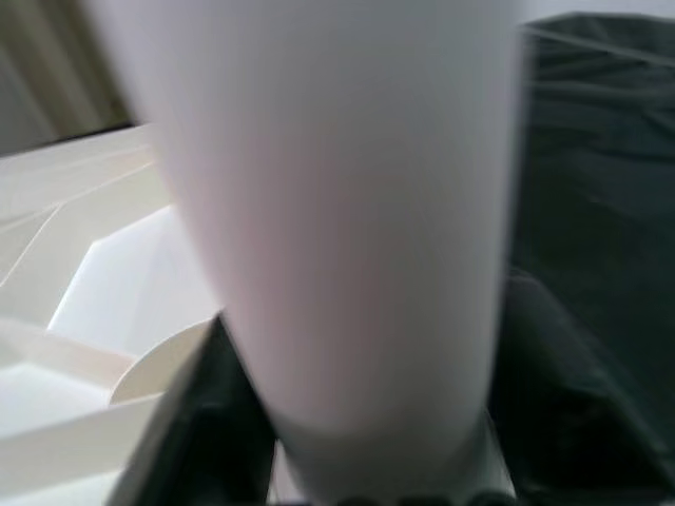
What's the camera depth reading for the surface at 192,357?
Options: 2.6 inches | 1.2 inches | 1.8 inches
2.6 inches
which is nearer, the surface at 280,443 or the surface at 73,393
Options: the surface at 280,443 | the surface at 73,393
the surface at 280,443
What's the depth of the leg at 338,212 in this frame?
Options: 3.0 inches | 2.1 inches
2.1 inches
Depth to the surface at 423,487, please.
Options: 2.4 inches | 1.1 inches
2.4 inches
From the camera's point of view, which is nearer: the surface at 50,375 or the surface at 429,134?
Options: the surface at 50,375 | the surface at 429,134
the surface at 429,134
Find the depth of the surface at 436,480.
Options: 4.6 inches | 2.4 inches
2.4 inches
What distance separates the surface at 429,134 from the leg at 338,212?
0.6 inches
